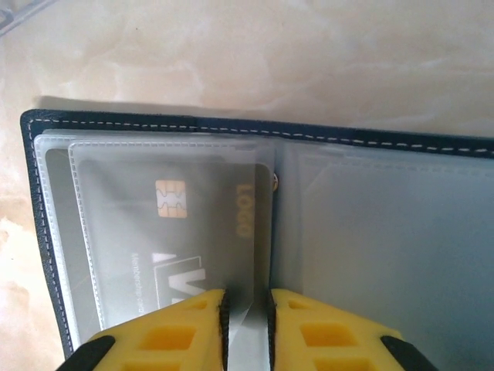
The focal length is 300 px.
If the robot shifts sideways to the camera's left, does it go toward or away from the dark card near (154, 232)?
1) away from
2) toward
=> 2)
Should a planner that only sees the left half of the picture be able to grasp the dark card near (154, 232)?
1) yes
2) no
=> 1)
